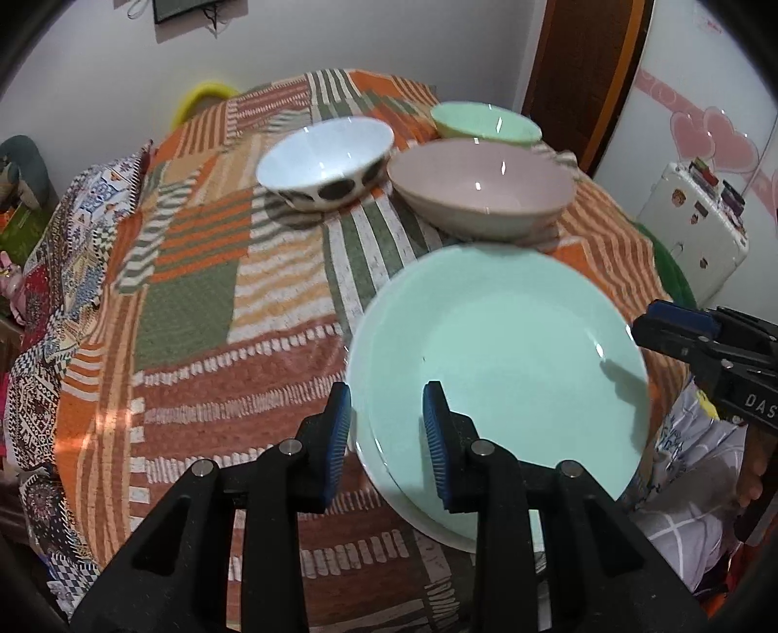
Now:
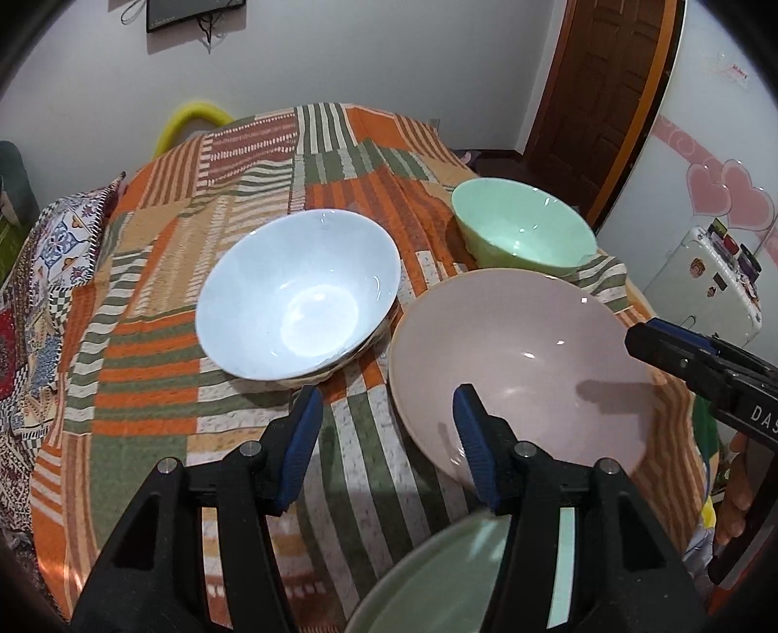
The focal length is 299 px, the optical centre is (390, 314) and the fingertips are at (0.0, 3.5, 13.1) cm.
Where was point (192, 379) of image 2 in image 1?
[245, 227]
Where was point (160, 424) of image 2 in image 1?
[216, 257]
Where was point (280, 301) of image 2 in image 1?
[312, 176]
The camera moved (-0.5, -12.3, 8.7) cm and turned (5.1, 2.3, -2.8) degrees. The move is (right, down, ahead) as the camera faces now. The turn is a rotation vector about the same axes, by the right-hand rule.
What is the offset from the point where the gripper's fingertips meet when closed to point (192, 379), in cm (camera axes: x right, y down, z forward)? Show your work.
In image 1: (245, 227)
Lens distortion: too large to triangulate
Depth: about 18.8 cm
Right of the camera: about -15.1 cm
Down from the camera: about 4.9 cm
Offset = (right, down, depth) - fingertips = (-15.1, 4.9, 18.8) - (0.0, 3.5, 13.1) = (-15.1, 1.4, 5.7) cm
Between the fingers? no
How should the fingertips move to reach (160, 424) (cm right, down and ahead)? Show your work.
In image 1: (216, 257)
Lens distortion: too large to triangulate
Depth: about 16.2 cm
Right of the camera: about -17.1 cm
Down from the camera: about 8.2 cm
Offset = (right, down, depth) - fingertips = (-17.1, 8.2, 16.2) - (0.0, 3.5, 13.1) = (-17.1, 4.7, 3.1) cm
Between the fingers? no
